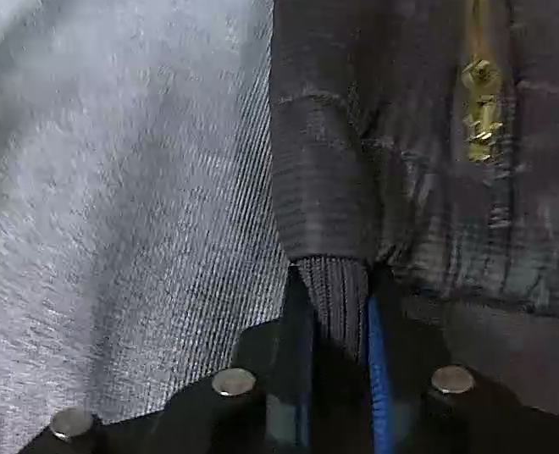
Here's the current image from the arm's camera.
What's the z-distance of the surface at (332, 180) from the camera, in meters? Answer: around 0.116m
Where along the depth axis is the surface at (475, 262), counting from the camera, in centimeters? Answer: around 11.6cm
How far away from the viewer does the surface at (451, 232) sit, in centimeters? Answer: around 11.8cm
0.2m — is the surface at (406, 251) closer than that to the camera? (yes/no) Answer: yes
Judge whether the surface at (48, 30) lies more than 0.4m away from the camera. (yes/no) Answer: no
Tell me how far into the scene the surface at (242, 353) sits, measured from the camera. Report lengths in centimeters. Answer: around 9.3cm
